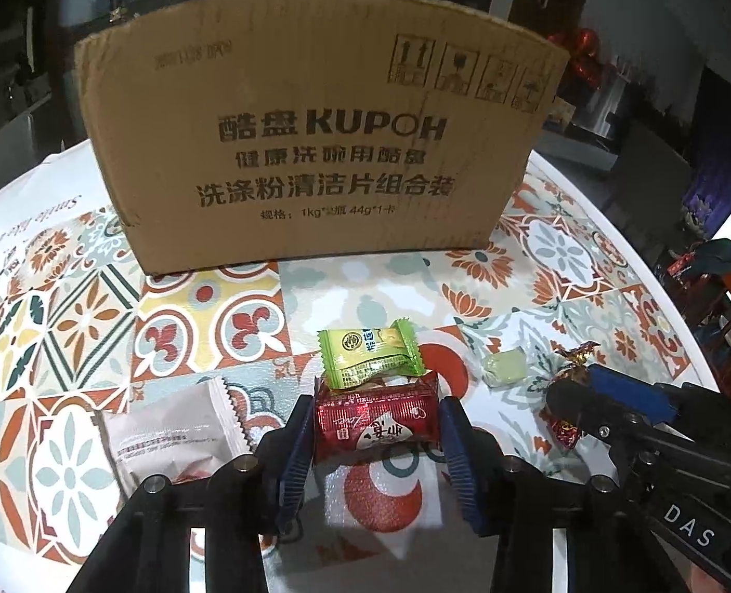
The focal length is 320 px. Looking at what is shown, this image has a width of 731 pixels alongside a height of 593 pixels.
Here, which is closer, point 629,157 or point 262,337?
point 262,337

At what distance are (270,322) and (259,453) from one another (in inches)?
3.53

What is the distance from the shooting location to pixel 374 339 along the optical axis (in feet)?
0.487

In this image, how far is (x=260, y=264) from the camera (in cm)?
18.7

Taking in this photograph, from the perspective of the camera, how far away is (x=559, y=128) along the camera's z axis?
187.8 centimetres

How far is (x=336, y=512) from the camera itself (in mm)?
108

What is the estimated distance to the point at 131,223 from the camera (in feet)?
0.440

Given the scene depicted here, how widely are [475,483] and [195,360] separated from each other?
138 mm

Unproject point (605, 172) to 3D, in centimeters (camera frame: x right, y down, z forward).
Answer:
(227.1, -126.4, 226.4)

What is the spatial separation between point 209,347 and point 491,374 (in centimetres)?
14.4

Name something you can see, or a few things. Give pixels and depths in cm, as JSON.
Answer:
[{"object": "cardboard box", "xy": [320, 126], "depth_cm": 12.5}, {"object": "red snack packet", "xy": [377, 425], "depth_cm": 10.9}]

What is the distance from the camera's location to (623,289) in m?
0.224

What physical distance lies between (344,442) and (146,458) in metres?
0.078

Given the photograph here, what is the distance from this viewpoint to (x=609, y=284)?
8.84 inches

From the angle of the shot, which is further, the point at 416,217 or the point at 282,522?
the point at 416,217

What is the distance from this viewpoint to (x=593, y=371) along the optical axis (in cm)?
13.2

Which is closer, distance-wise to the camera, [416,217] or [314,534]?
[314,534]

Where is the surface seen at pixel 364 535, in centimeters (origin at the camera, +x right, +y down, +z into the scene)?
(-0.1, 9.6, 10.2)
